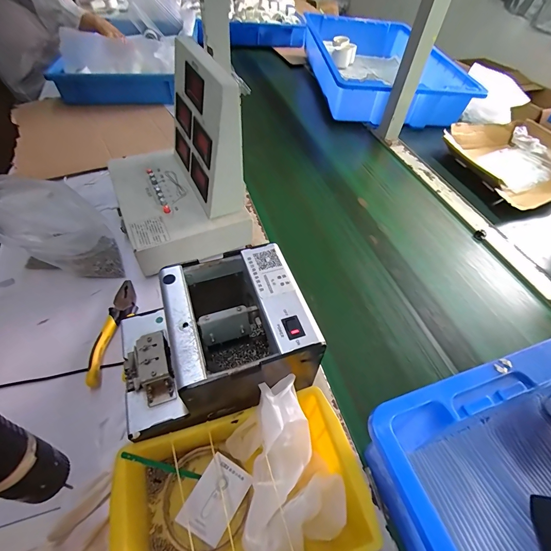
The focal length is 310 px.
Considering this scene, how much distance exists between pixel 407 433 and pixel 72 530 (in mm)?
330

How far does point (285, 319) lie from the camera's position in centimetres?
27.0

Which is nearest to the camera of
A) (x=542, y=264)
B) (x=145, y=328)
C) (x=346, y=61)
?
(x=145, y=328)

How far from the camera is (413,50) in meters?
0.662

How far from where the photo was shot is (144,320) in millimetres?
337

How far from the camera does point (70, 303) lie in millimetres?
437

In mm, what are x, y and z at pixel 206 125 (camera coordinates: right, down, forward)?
(-94, -204, 420)

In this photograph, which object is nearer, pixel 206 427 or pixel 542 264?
pixel 206 427

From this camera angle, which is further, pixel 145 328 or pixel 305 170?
pixel 305 170

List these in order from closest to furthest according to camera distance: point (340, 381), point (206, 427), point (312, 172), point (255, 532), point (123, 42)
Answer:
point (255, 532) < point (206, 427) < point (340, 381) < point (312, 172) < point (123, 42)

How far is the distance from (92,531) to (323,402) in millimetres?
239

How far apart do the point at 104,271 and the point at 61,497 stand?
0.900ft

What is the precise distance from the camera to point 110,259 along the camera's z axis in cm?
46.6

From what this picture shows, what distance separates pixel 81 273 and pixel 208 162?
0.817 ft

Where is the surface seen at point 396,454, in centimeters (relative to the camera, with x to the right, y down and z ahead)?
(9.8, 14.6, 25.2)

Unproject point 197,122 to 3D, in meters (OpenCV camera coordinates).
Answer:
(-0.113, -0.221, 0.446)

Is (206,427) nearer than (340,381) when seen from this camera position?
Yes

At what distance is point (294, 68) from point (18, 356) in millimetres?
1216

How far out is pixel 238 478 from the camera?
0.980 feet

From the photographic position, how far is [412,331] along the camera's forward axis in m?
0.453

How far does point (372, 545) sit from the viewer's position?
24.0 cm

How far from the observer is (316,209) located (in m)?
0.627

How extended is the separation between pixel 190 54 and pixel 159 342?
0.382m
